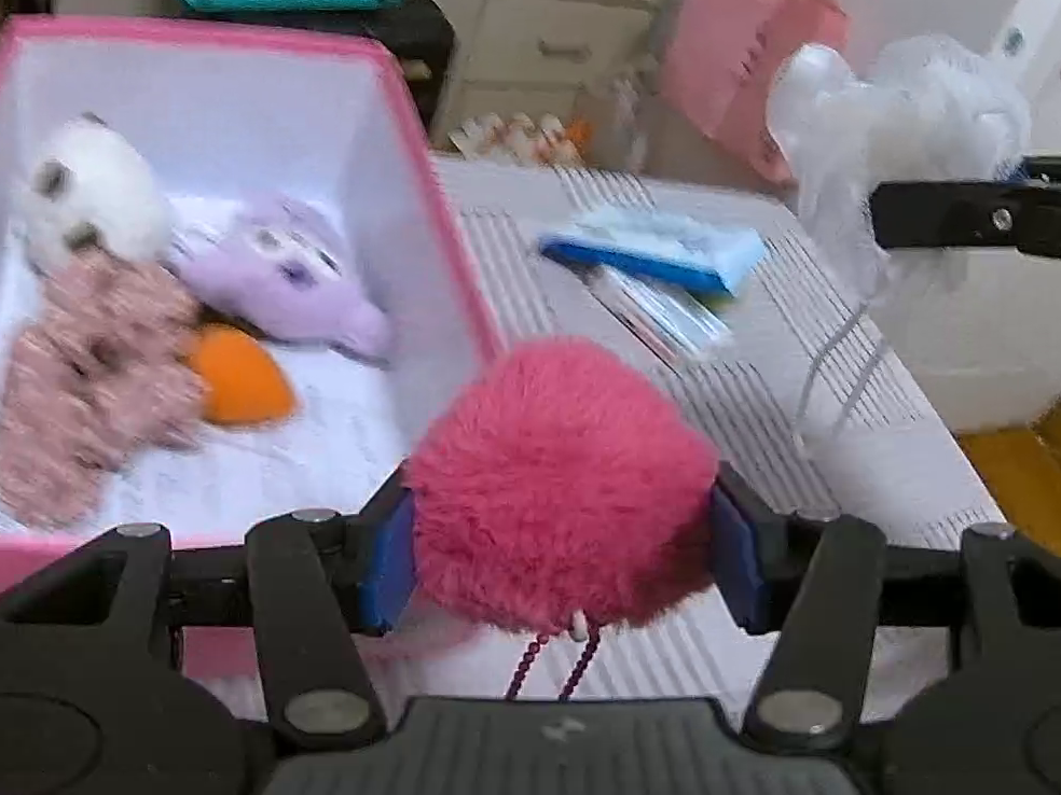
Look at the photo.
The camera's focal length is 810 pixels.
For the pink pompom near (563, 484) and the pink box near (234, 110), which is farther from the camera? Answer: The pink box.
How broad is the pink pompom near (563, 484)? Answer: About 2 inches.
